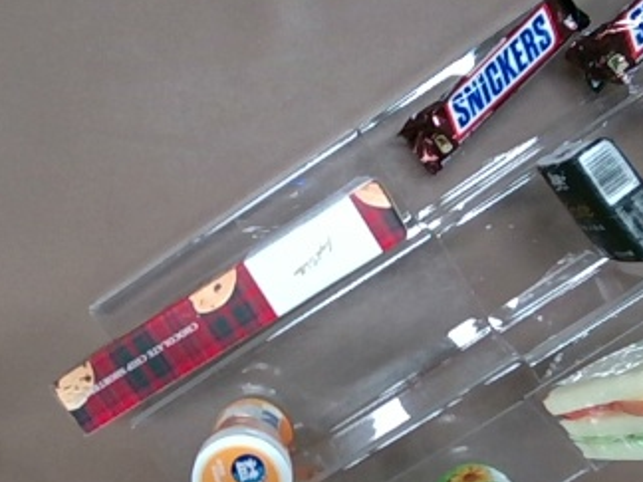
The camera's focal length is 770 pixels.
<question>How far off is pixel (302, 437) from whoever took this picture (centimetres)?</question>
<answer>55.1 cm.</answer>
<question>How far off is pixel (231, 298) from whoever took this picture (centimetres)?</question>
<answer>45.7 cm.</answer>
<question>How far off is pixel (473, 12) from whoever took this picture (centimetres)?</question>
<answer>55.8 cm.</answer>
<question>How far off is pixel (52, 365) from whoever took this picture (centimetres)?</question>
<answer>57.4 cm.</answer>
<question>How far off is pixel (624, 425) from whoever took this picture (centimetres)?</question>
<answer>39.0 cm.</answer>
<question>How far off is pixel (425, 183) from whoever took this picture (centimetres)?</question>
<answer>56.0 cm.</answer>
